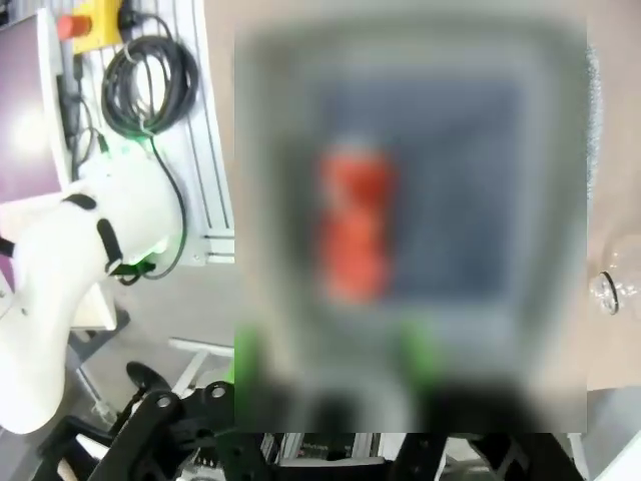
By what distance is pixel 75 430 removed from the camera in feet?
5.001

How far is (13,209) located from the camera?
0.510 metres

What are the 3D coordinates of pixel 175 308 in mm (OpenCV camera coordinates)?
(-742, 305, 1748)

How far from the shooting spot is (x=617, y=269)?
0.278 meters

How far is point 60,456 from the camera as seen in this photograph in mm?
1311

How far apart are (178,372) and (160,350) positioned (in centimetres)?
18.0

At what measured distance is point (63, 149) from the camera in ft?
1.620

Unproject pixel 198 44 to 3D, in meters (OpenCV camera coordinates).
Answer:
(-0.161, -0.268, 0.409)

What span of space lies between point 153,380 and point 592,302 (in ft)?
8.139

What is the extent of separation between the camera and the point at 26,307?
0.942 ft

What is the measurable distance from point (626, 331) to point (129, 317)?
2.196m

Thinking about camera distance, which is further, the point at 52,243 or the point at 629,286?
the point at 52,243

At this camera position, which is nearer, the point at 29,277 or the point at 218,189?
the point at 29,277

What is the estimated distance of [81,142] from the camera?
0.501m

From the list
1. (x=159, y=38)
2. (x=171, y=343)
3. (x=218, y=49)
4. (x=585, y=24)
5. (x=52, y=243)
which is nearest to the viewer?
(x=585, y=24)

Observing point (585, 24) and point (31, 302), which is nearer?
point (585, 24)

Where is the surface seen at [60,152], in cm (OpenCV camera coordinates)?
(-43.9, -16.1, 48.9)

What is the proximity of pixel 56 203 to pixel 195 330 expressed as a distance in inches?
60.53

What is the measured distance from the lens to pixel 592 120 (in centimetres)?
22.8

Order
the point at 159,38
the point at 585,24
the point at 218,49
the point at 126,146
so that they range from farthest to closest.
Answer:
the point at 126,146, the point at 159,38, the point at 218,49, the point at 585,24

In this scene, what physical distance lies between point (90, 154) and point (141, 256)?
0.202 m

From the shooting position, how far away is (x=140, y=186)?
0.451 meters

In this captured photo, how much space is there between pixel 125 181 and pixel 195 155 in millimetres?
107
